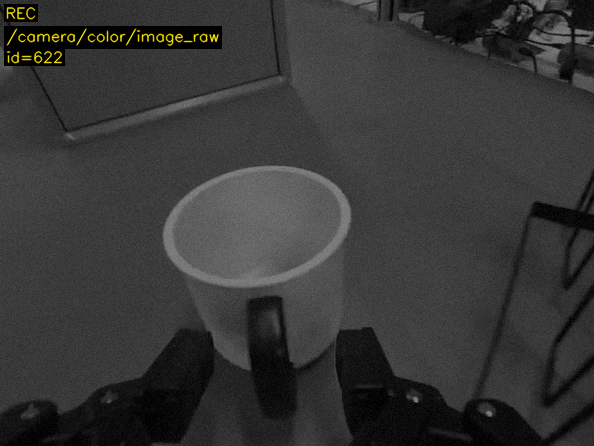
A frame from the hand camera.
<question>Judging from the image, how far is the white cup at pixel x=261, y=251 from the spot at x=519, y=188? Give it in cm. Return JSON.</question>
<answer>{"value_cm": 25.1}</answer>
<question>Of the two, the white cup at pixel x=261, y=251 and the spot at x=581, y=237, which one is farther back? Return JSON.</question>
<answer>{"value": "spot at x=581, y=237"}</answer>
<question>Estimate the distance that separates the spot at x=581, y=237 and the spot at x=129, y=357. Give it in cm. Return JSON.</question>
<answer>{"value_cm": 33.2}</answer>
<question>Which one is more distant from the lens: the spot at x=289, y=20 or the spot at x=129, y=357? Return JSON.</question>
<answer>{"value": "spot at x=289, y=20"}</answer>
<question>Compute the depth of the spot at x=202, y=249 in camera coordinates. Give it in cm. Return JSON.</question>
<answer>{"value_cm": 19.7}</answer>
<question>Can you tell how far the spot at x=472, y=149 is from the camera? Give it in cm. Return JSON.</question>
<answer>{"value_cm": 38.4}</answer>
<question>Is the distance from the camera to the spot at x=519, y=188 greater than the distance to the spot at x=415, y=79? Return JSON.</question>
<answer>{"value": false}</answer>
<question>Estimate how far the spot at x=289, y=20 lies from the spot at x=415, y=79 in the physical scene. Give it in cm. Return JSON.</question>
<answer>{"value_cm": 57.9}</answer>
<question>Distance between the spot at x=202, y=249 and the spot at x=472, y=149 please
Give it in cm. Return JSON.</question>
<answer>{"value_cm": 31.8}</answer>
